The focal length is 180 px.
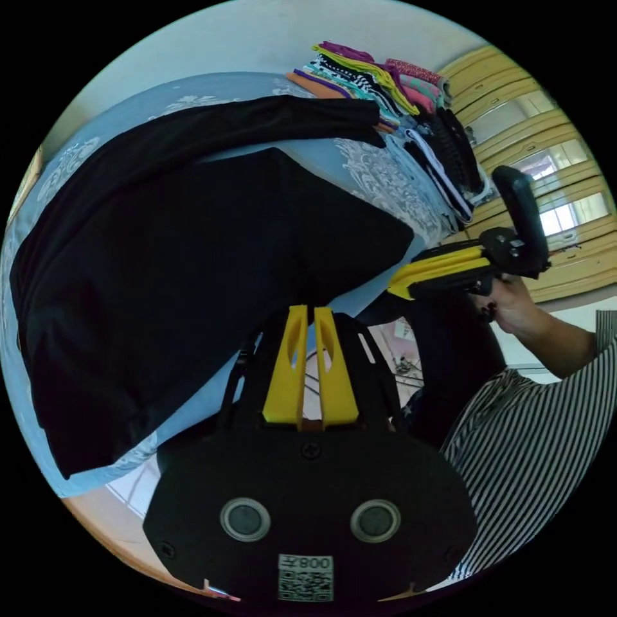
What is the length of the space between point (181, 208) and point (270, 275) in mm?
170

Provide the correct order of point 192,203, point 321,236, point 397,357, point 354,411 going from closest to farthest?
point 354,411, point 192,203, point 321,236, point 397,357

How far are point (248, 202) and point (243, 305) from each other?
0.159 m

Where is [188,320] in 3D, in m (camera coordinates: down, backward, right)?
(0.008, -0.192, -0.149)

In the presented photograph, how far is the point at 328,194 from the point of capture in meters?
0.295

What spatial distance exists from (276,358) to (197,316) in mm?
168

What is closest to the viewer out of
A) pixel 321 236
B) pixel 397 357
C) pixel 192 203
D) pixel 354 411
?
pixel 354 411

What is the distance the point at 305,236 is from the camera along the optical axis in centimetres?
26.9

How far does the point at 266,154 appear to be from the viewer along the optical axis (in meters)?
0.255

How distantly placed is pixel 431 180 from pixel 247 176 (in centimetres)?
60.8

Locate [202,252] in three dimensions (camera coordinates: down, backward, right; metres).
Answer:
(-0.080, -0.205, -0.142)

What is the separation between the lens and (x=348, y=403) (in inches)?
2.59

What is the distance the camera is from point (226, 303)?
215mm

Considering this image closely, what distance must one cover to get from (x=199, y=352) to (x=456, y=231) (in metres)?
0.841

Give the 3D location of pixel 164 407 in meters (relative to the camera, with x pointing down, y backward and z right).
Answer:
(0.120, -0.169, -0.188)

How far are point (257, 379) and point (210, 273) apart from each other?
188mm

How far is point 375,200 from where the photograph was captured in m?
0.366

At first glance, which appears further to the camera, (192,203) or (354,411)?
(192,203)

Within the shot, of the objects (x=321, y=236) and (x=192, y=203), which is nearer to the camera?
(x=192, y=203)

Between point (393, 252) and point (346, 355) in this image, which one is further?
point (393, 252)

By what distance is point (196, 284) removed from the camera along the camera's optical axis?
0.200 meters

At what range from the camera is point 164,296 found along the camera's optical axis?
7.10 inches

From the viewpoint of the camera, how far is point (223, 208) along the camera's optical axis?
22.0 cm
